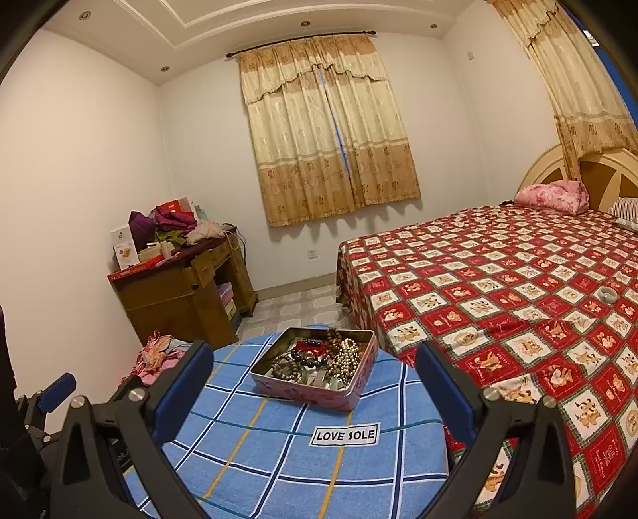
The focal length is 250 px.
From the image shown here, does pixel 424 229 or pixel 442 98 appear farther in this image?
pixel 442 98

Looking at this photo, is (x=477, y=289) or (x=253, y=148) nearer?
(x=477, y=289)

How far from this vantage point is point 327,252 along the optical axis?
7.832ft

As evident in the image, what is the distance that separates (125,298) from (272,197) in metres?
1.509

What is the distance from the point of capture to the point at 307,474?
0.233m

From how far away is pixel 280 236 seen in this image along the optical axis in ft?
7.607

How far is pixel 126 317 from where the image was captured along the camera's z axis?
1.222 metres

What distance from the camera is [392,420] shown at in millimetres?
273

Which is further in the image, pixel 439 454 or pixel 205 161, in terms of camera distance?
pixel 205 161

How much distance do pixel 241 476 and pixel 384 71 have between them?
287.3cm

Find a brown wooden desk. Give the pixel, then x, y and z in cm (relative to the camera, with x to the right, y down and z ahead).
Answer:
[180,295], at (-72.9, 12.7, 121.4)

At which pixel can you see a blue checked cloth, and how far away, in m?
(278,458), 0.265 m

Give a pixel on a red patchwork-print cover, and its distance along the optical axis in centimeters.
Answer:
(498,279), 54.7 centimeters

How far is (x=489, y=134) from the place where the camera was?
175.5 cm

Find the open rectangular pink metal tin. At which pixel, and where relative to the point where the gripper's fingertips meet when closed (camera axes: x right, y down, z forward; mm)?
[319,393], offset (11, 145, 206)

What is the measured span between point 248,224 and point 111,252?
1318 mm

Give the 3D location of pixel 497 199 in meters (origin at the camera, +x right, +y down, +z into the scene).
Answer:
(2.014, -0.790, 2.006)

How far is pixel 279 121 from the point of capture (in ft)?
6.351

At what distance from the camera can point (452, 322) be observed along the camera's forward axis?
0.450 metres

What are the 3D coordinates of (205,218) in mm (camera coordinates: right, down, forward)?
(-1040, -529, 2203)

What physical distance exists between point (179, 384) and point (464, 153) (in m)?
2.891
